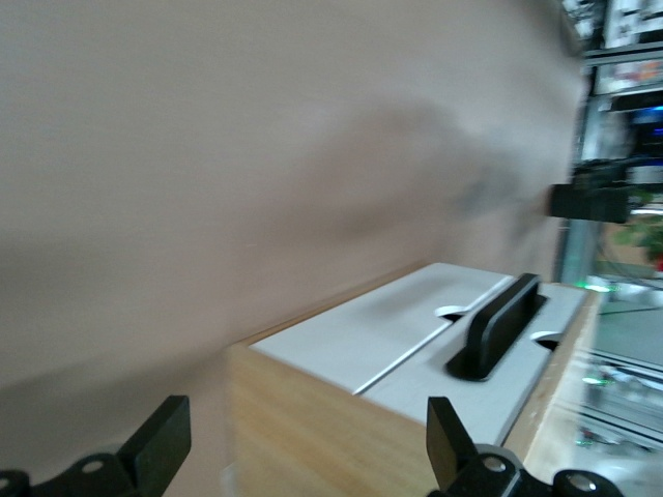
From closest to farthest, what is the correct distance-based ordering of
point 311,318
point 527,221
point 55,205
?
point 55,205, point 311,318, point 527,221

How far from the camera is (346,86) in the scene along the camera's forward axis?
369mm

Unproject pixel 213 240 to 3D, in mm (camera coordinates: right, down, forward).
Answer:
(-85, -9, 282)

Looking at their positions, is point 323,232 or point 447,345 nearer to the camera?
point 447,345

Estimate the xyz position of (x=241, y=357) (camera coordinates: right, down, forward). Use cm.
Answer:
(-7.0, 7.8, 30.0)

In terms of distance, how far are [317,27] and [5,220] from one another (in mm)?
262

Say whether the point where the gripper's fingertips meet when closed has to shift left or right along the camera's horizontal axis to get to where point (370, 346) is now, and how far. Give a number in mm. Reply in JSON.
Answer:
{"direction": "right", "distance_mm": 38}

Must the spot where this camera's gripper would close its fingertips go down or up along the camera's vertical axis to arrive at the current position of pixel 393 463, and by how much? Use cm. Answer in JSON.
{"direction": "down", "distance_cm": 5.5}

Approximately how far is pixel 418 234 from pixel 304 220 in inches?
8.84

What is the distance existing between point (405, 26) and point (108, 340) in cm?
41.4

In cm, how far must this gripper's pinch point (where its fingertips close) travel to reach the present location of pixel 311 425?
10.8

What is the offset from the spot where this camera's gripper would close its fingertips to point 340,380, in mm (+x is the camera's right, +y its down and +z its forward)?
(14, 22, 102)

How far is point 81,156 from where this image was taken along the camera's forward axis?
0.21m

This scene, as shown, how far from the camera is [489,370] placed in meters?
0.26

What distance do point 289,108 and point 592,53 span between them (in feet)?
4.36

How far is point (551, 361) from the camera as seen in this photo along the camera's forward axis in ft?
0.92

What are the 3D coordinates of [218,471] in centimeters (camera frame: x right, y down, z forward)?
(-9.3, 17.5, 31.8)

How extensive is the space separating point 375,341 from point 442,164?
0.33m

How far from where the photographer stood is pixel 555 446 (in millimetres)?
296

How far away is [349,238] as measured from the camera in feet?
1.35

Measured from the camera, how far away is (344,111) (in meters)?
0.37

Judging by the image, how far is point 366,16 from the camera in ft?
1.23

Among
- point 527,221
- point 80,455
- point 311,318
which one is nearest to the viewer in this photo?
point 80,455

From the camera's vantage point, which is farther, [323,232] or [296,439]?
[323,232]

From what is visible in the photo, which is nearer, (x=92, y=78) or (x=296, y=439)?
(x=92, y=78)

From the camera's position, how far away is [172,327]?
267 mm

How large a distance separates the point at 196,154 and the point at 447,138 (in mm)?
396
